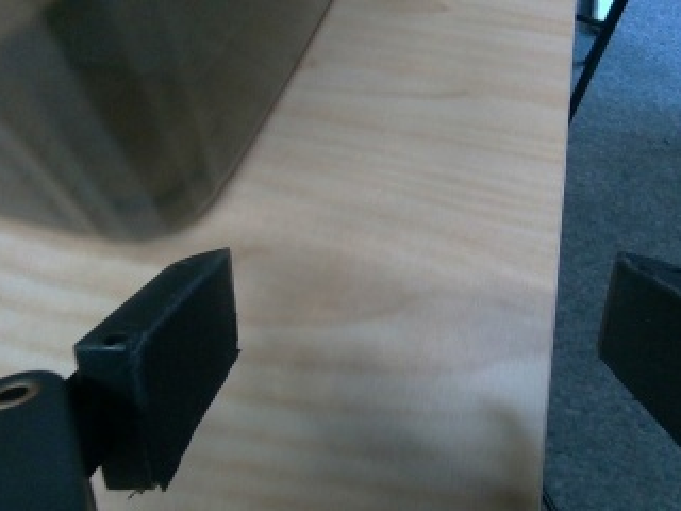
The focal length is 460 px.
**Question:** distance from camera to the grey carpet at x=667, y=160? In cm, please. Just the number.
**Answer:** 99.9

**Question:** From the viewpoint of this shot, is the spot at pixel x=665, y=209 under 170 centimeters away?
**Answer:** yes

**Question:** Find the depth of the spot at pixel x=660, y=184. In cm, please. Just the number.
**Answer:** 96.3

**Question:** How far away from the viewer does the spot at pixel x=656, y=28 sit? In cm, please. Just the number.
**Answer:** 128.2

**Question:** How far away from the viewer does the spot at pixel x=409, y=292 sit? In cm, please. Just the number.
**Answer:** 13.6

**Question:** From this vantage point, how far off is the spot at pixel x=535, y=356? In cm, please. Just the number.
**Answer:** 12.5

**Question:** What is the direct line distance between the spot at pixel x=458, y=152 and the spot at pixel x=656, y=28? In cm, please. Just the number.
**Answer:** 155.2

